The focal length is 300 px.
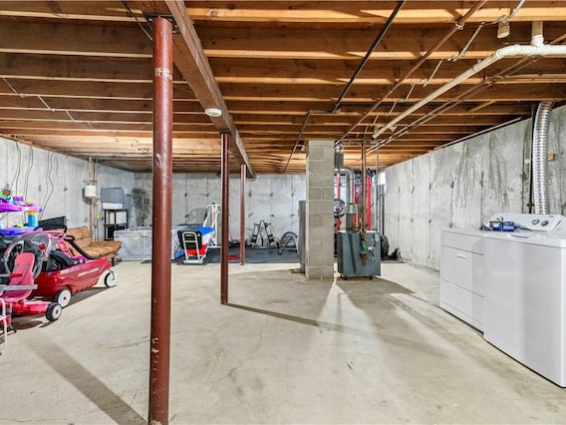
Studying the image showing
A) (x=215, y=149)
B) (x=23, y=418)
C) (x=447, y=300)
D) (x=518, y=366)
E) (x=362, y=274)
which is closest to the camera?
(x=23, y=418)

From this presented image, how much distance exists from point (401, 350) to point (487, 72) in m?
2.67

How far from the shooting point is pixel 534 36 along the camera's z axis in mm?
2178

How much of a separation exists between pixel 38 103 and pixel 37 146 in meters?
2.59

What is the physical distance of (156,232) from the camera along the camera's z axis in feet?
5.14

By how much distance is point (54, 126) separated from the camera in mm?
4304

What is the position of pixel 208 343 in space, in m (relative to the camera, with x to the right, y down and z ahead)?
(-0.65, 1.14, 2.56)

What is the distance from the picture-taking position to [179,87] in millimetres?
3113

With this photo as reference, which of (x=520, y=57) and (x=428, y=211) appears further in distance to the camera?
(x=428, y=211)

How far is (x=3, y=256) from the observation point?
2926 millimetres

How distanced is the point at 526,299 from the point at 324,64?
2.50 meters

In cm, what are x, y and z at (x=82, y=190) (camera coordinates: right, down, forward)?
(-477, -53, 686)

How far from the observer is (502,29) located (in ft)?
6.84

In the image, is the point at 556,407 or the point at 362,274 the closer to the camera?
the point at 556,407

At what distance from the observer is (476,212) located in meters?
4.82

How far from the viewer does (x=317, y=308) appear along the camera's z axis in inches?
138

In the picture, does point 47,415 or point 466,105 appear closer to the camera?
point 47,415

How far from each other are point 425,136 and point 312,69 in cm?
317

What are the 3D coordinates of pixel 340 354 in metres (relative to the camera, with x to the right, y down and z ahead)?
(0.45, 1.14, 2.38)

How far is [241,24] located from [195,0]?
46 cm

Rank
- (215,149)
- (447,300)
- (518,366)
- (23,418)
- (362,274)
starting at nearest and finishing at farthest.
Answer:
(23,418)
(518,366)
(447,300)
(362,274)
(215,149)

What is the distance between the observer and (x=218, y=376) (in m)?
2.05

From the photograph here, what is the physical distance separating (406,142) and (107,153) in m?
6.12
